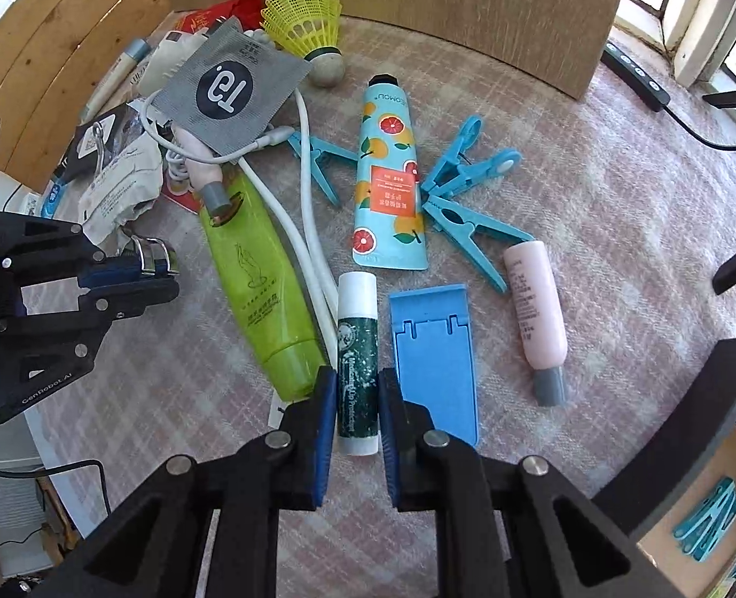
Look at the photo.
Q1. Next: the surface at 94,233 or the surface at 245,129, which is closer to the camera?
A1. surface at 245,129

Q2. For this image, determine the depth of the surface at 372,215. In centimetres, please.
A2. 14.3

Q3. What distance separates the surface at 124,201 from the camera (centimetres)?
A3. 18.6

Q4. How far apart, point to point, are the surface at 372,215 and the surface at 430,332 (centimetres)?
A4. 5.8

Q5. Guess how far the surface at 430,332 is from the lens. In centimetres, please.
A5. 14.5

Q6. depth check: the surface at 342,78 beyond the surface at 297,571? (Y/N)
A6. Y

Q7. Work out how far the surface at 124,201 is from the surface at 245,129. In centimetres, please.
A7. 11.6

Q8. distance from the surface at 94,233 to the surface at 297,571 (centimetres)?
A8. 28.3

